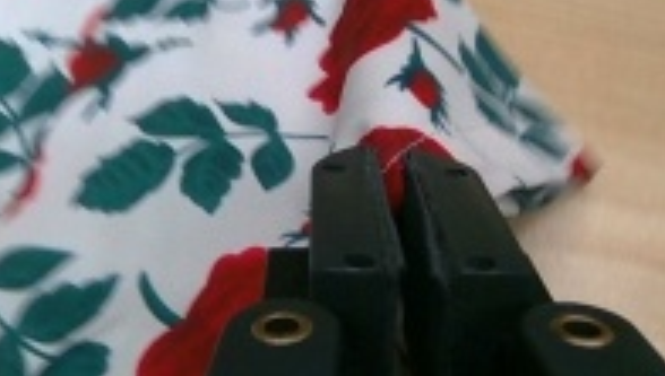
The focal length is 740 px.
point 327,150–point 229,55 distance (cm): 3.3
point 374,215-to-point 242,221 depth gap (cm): 5.9
farther of point 147,313 and point 229,55: point 229,55
point 25,211 distance from viewpoint (cm): 14.6
distance from camera to point 327,150 (cm): 16.2
measured distance point 25,211 to point 374,215 (cm): 8.8
point 147,313 to point 242,221 straight line (cm): 2.6
